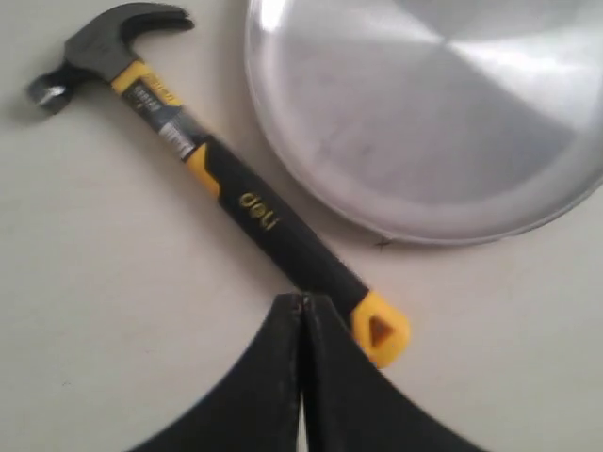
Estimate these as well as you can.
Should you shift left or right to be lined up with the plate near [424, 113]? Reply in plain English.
The answer is right.
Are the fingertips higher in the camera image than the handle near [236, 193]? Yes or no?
No.
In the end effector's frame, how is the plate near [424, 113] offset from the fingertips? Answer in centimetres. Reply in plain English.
It's 7.8 centimetres to the right, 2.3 centimetres up and 19.7 centimetres forward in the gripper's frame.
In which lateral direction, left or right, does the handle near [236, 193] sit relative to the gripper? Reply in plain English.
Going by the photo, left.
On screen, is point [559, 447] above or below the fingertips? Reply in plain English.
In the photo, point [559, 447] is below the fingertips.
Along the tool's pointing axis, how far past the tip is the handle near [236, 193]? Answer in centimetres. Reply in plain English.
15.6 centimetres more.
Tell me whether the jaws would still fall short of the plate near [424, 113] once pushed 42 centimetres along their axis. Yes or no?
no
